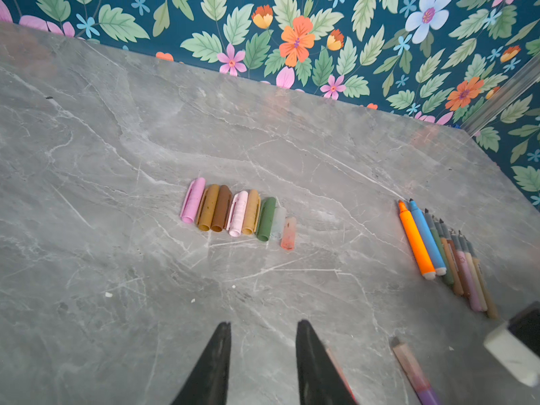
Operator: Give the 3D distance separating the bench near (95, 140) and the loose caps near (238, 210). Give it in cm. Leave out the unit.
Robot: 19.5
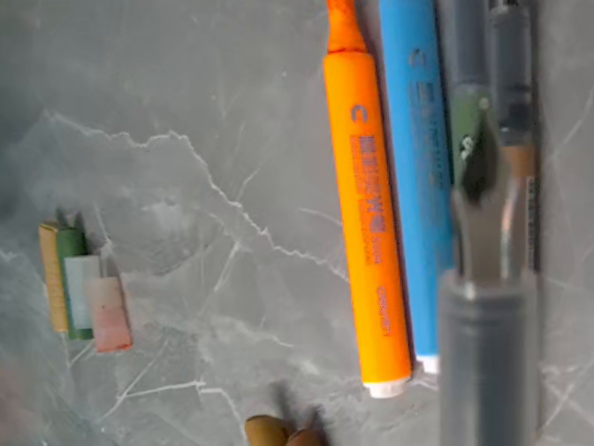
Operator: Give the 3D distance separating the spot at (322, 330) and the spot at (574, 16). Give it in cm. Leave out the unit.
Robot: 13.3
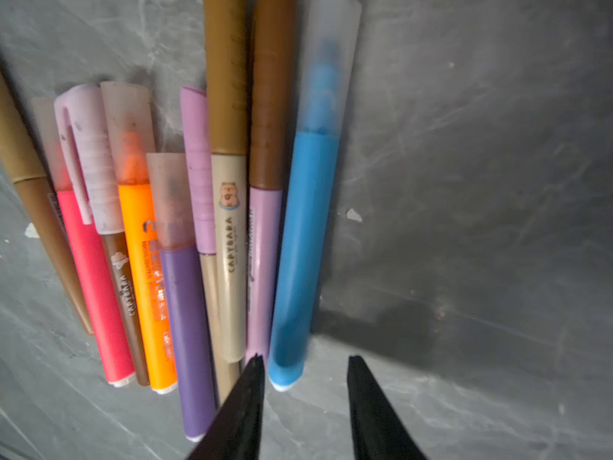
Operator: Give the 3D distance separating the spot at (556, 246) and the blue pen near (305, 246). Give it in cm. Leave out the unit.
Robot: 8.1
